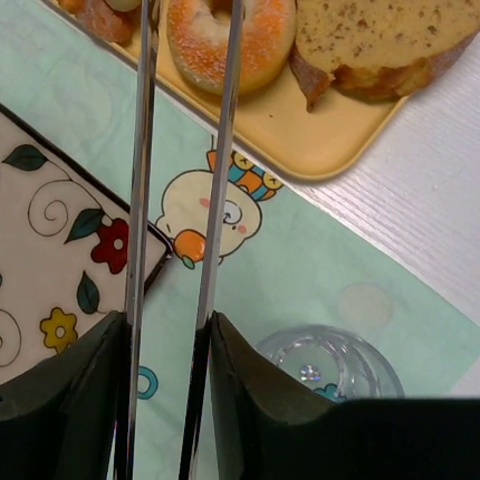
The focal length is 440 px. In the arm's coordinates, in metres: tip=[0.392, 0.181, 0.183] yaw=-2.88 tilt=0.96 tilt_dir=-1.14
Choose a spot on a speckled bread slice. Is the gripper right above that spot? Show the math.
Speckled bread slice: pixel (377, 49)
Where the gripper would land: (230, 311)
Gap right in the picture ~ 0.093 m
Gap up in the picture ~ 0.157 m
Picture right, in the arm's axes = (cos(yaw), sin(yaw)) = (cos(-2.88), sin(-2.88)) = (-0.966, -0.259)
Picture up, in the arm's axes = (-sin(yaw), cos(yaw)) = (0.259, -0.966)
Move = gap right * picture right + gap up * picture up = 0.093 * (-0.966, -0.259) + 0.157 * (0.259, -0.966) = (-0.049, -0.176) m
Goal = tip + move = (0.392, 0.181) + (-0.049, -0.176) = (0.343, 0.005) m
Distance to move = sqrt((-0.049)**2 + (-0.176)**2) = 0.183 m
Lined up (within 0.02 m)? 0.183 >= 0.02, so no
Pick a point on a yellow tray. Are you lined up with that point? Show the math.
Yellow tray: pixel (300, 145)
Where the gripper would land: (230, 311)
Gap right in the picture ~ 0.048 m
Gap up in the picture ~ 0.113 m
Picture right, in the arm's axes = (cos(yaw), sin(yaw)) = (cos(-2.88), sin(-2.88)) = (-0.966, -0.259)
Picture up, in the arm's axes = (-sin(yaw), cos(yaw)) = (0.259, -0.966)
Move = gap right * picture right + gap up * picture up = 0.048 * (-0.966, -0.259) + 0.113 * (0.259, -0.966) = (-0.017, -0.122) m
Goal = tip + move = (0.392, 0.181) + (-0.017, -0.122) = (0.375, 0.059) m
Distance to move = sqrt((-0.017)**2 + (-0.122)**2) = 0.123 m
Lined up (within 0.02 m)? 0.123 >= 0.02, so no
